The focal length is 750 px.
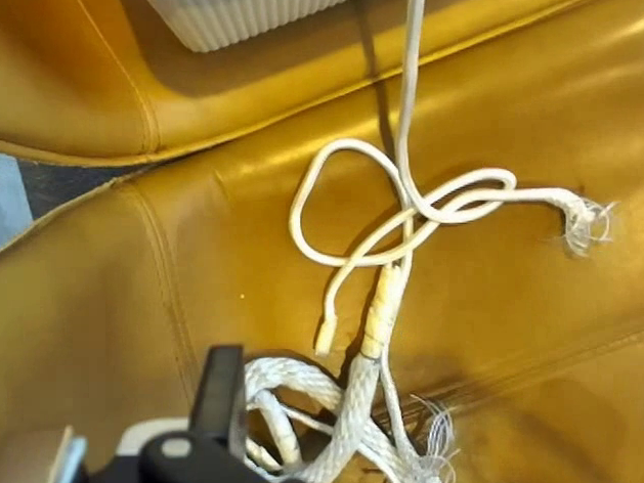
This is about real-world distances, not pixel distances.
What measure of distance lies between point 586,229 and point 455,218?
3.57 inches

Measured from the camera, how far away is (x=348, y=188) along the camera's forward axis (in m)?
0.48

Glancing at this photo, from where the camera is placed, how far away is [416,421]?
1.642 feet

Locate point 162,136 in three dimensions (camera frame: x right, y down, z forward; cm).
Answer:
(-9.3, -6.1, 44.1)

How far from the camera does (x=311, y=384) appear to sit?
0.48m

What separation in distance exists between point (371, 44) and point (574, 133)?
144 mm

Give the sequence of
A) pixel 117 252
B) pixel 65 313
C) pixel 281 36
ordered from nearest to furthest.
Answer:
1. pixel 65 313
2. pixel 117 252
3. pixel 281 36

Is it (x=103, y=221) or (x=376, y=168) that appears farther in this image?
(x=376, y=168)

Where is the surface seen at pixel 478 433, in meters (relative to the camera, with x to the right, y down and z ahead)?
(0.106, 0.131, 0.503)

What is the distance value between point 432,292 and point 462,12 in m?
0.17

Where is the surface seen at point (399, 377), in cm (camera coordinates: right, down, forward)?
(5.2, 9.1, 49.6)

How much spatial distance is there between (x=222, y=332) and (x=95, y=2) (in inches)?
8.08

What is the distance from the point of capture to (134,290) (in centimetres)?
41.9

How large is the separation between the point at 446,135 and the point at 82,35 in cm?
22.4

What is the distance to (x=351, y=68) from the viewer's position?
46.9 centimetres

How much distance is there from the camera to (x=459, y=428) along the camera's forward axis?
502 millimetres

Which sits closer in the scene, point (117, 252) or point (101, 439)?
point (101, 439)

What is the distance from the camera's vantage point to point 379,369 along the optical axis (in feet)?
1.60

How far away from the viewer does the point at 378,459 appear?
0.49m

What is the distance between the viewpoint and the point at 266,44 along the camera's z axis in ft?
1.51

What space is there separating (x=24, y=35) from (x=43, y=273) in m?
0.11

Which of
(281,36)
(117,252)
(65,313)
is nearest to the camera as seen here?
(65,313)

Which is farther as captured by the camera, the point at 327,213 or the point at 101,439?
the point at 327,213
